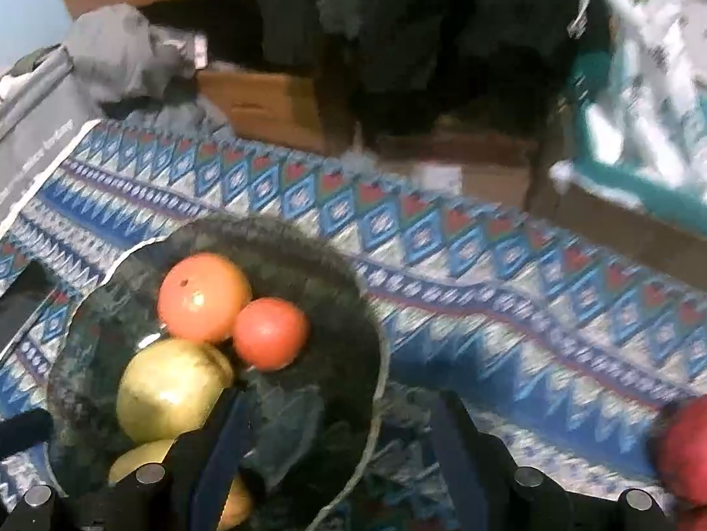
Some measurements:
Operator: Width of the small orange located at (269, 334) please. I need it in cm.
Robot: 4.5 cm
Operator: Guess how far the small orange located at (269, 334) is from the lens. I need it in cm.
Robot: 24.0 cm
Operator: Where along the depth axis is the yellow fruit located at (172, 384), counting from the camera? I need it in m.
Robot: 0.210 m
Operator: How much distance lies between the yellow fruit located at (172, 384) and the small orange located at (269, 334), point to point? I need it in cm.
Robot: 6.6 cm
